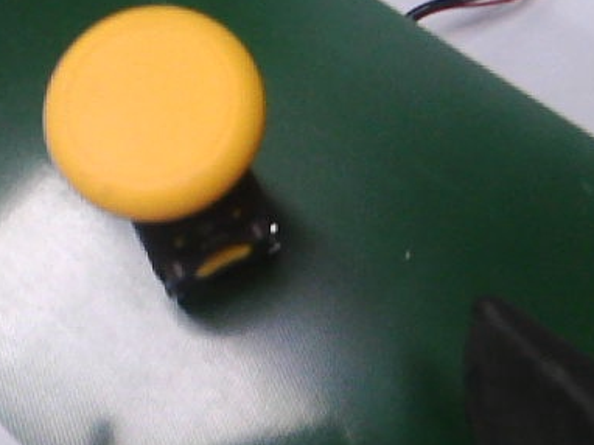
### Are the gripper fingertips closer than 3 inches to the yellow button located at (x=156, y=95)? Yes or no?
Yes

